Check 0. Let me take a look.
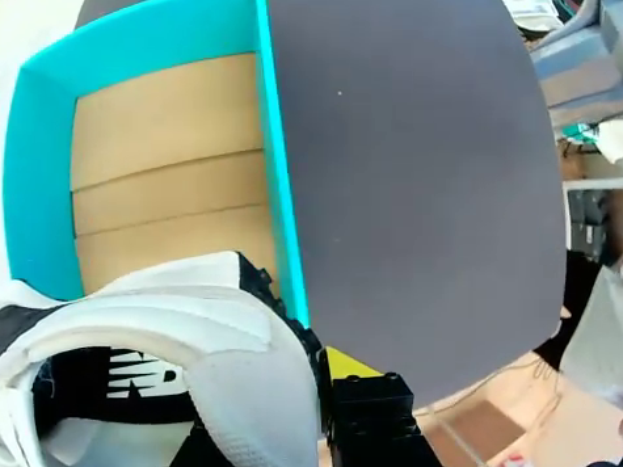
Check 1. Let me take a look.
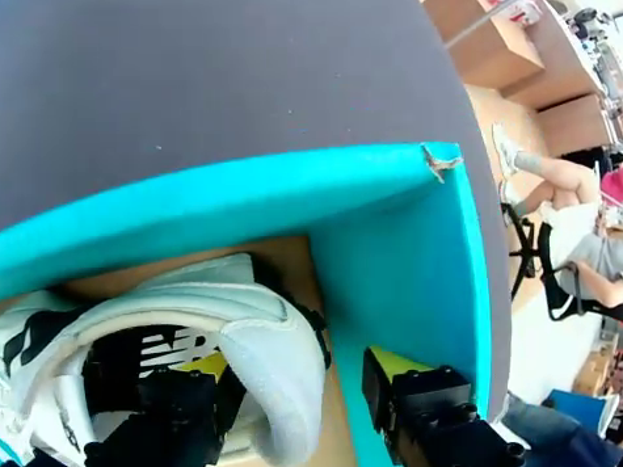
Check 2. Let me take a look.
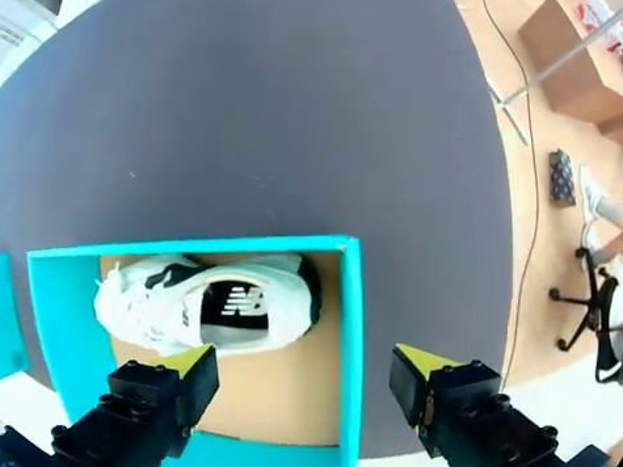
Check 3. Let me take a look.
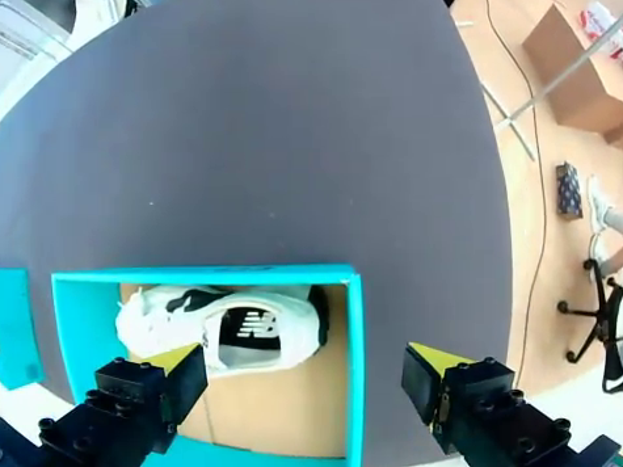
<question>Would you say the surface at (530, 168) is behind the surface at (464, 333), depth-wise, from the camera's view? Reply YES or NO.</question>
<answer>YES</answer>
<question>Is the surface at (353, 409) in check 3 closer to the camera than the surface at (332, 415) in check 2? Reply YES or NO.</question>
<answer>YES</answer>
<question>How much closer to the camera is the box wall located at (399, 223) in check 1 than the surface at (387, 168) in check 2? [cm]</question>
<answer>22.3 centimeters</answer>
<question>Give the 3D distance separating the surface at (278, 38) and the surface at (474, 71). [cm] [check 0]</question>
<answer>approx. 35.0 centimeters</answer>
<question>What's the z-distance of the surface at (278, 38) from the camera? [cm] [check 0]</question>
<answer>approx. 32.0 centimeters</answer>
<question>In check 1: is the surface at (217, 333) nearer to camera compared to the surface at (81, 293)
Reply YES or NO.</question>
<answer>YES</answer>
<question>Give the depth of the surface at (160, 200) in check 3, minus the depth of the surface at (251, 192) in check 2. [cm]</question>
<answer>5.0 centimeters</answer>
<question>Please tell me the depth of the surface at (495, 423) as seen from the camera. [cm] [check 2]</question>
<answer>approx. 4.9 centimeters</answer>
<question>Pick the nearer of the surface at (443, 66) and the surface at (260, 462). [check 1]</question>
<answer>the surface at (260, 462)</answer>
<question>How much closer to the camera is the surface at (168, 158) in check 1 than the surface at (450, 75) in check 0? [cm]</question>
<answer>20.3 centimeters</answer>
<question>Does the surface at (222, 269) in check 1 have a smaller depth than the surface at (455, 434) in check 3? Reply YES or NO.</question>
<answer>NO</answer>
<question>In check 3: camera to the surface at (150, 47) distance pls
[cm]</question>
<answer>approx. 40.5 centimeters</answer>
